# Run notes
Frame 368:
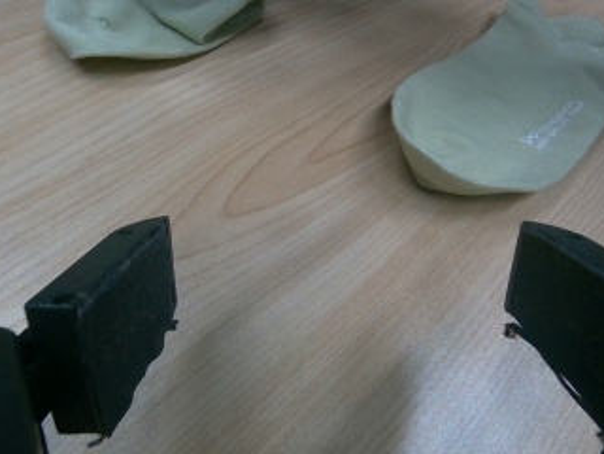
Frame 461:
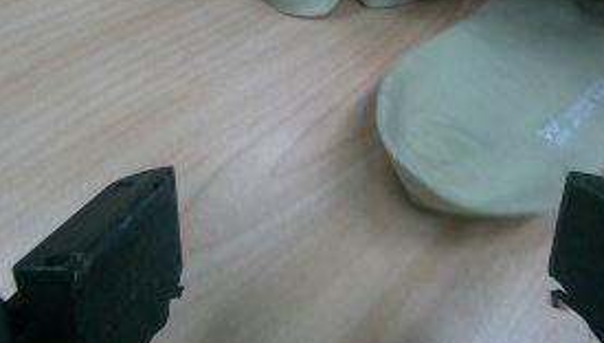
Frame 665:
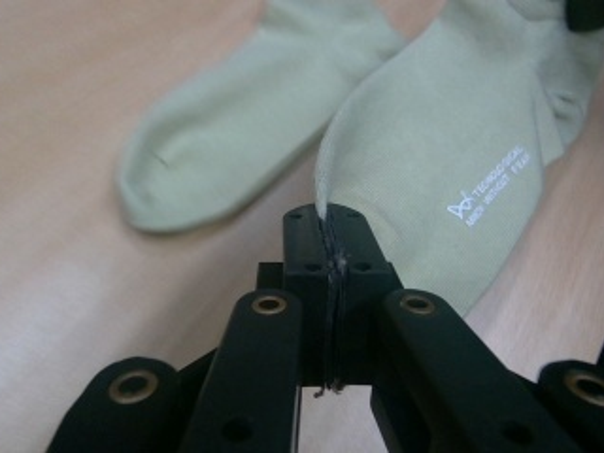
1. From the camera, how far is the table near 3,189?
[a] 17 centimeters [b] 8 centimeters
[a]
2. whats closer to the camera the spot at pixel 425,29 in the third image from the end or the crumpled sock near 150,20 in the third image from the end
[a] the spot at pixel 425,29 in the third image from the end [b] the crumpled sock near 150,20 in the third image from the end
[b]
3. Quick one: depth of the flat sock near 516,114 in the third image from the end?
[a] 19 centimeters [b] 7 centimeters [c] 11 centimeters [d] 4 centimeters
[a]
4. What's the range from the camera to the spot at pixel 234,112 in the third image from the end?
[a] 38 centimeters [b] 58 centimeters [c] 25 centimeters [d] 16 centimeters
[d]
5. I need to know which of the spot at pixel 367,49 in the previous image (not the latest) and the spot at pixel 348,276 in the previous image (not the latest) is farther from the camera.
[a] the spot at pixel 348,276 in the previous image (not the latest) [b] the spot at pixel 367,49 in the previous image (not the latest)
[b]
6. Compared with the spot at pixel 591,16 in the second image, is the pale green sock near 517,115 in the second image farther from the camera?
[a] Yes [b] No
[b]
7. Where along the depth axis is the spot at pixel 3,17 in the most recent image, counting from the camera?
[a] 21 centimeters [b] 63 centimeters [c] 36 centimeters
[a]
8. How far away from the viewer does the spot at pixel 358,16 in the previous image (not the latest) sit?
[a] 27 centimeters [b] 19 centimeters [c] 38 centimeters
[b]
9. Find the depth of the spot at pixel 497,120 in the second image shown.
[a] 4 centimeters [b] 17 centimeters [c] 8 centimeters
[b]
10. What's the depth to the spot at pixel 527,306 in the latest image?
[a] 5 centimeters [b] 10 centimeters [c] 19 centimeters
[c]
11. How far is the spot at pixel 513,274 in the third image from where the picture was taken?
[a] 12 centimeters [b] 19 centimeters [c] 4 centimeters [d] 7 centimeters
[b]
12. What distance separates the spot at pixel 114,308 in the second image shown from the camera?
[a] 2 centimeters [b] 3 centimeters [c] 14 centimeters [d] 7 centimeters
[d]
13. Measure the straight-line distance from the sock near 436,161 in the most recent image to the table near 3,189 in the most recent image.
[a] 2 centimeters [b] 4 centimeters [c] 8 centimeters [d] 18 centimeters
[d]
